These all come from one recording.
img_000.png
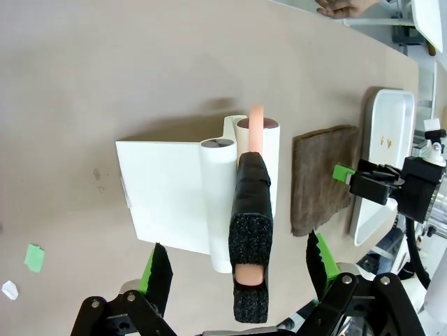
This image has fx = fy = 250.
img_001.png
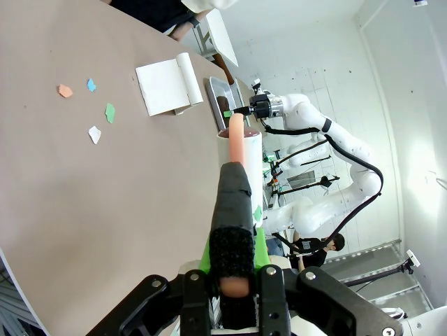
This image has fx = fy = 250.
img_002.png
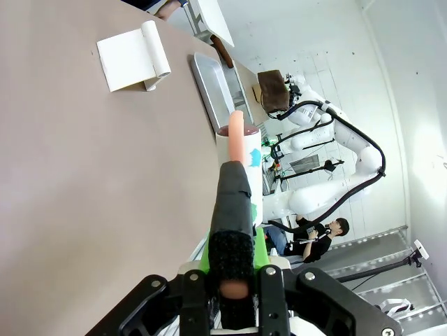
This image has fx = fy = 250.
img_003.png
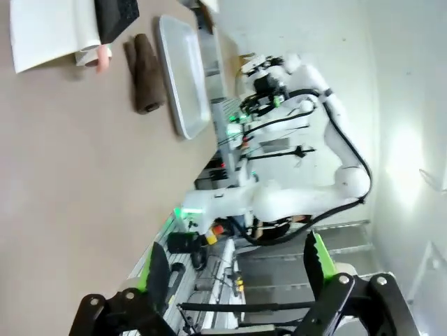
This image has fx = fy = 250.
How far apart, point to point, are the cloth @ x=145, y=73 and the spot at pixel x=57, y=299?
Roughly 426mm.

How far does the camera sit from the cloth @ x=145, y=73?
Roughly 459mm.

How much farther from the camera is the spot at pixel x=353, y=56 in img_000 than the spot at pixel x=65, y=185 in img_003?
80mm.

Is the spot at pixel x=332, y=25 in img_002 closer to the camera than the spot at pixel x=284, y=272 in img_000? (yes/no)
No.

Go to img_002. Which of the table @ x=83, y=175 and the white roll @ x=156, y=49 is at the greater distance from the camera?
The white roll.

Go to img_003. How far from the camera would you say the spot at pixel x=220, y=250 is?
Roughly 1208mm.

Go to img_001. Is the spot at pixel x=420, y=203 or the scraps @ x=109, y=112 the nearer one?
The scraps @ x=109, y=112.

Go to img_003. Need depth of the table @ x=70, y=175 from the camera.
Roughly 297mm.

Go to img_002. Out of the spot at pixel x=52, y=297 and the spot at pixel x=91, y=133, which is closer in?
The spot at pixel x=52, y=297.

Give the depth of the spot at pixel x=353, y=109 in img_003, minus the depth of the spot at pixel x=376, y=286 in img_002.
586mm.

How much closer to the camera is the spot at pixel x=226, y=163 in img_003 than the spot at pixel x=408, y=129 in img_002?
574mm.

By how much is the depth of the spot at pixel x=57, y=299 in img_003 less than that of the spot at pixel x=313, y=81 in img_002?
3462mm.

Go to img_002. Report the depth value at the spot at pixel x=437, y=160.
Roughly 2250mm.

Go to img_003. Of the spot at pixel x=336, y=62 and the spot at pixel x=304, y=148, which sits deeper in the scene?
The spot at pixel x=336, y=62.

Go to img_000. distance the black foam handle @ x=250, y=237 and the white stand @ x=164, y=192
Roughly 114mm.

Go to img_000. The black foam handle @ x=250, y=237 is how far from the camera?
Roughly 114mm.

